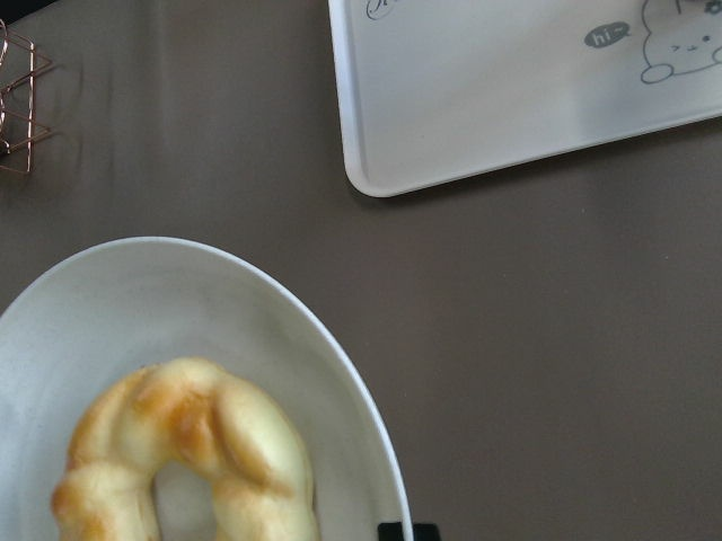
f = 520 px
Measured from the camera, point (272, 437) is 0.17 m away.
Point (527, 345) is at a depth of 0.36 m.
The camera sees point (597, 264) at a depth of 0.34 m.
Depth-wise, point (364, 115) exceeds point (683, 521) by 0.13 m.
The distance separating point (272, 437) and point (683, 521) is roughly 0.28 m.
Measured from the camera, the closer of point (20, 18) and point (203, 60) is point (203, 60).
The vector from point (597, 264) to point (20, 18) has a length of 0.75 m.
